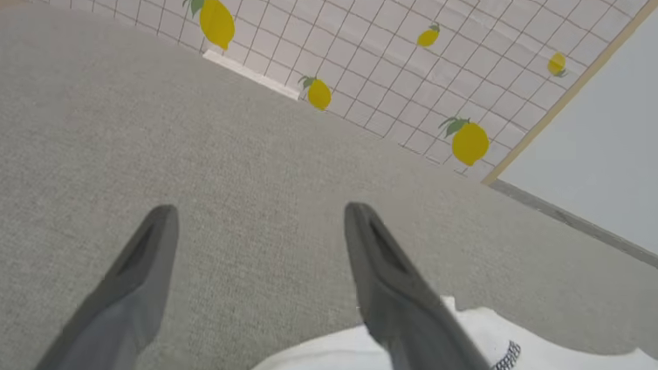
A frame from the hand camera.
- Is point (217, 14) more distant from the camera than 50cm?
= Yes.
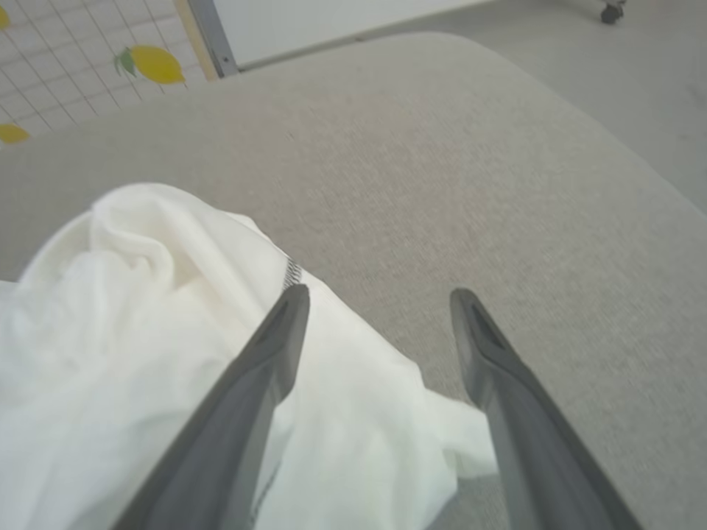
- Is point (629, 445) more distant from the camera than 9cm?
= Yes.
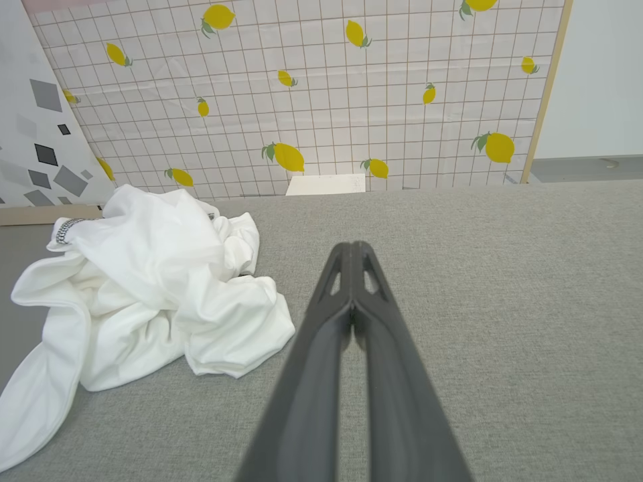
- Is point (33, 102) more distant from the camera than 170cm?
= No.
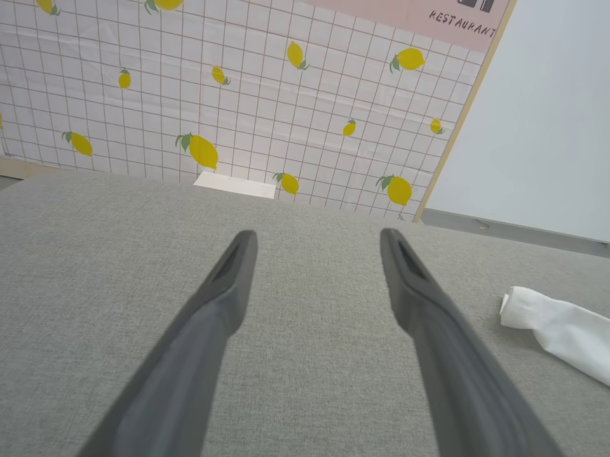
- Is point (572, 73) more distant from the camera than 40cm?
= Yes.
